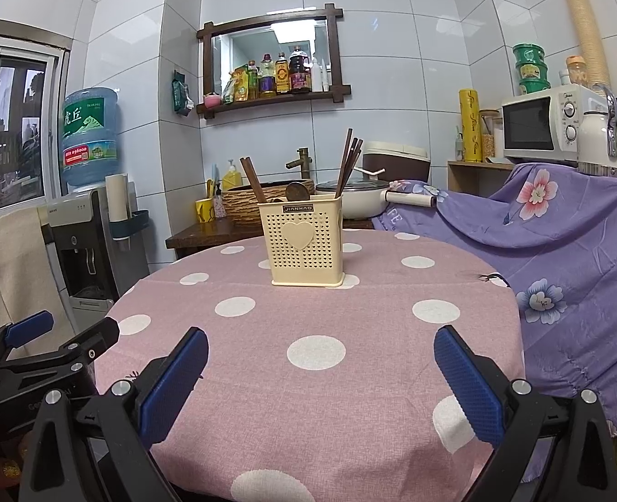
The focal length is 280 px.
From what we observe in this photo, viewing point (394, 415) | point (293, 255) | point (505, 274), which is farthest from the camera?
point (505, 274)

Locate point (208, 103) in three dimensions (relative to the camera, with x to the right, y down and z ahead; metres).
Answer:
(-0.498, -0.716, 1.173)

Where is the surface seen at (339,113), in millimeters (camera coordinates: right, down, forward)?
(148, -675, 1256)

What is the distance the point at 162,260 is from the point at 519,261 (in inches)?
50.85

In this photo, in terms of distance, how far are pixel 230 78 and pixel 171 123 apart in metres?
0.389

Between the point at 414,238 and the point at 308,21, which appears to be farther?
the point at 308,21

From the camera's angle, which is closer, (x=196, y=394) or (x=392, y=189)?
(x=196, y=394)

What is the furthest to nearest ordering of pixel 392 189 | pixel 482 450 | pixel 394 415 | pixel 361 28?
1. pixel 361 28
2. pixel 392 189
3. pixel 394 415
4. pixel 482 450

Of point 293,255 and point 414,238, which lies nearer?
point 293,255

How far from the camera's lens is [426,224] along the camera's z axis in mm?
866

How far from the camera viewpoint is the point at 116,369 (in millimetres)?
288

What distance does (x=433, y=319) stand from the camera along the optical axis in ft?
1.163

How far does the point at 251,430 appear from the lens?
21.3cm

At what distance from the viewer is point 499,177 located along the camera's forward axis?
1.037 meters

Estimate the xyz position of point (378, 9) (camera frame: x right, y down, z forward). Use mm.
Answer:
(356, -1284, 1046)

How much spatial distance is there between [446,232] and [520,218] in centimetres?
25.2

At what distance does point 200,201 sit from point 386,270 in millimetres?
990

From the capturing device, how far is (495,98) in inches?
38.11

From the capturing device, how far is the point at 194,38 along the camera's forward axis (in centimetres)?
110.2

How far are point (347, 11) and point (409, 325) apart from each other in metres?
1.535

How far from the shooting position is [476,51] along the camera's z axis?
0.990 m

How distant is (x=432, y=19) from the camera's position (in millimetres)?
1033

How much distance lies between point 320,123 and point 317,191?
48.7cm
